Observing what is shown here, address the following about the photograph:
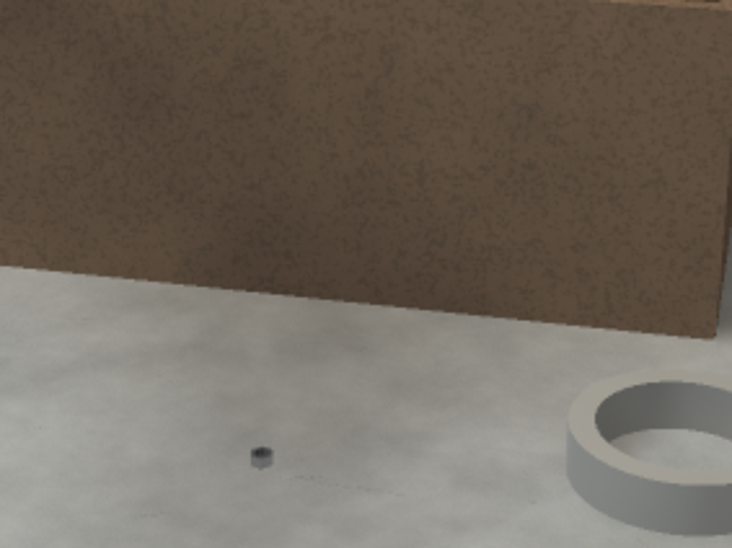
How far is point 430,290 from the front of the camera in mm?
925

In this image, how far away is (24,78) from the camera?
93.0 centimetres

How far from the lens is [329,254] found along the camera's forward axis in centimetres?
93.0

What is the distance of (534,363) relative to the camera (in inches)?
34.54

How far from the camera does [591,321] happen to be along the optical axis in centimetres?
91.0

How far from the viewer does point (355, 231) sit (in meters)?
0.921

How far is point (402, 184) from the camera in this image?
90.4cm

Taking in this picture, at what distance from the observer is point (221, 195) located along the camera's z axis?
931 mm
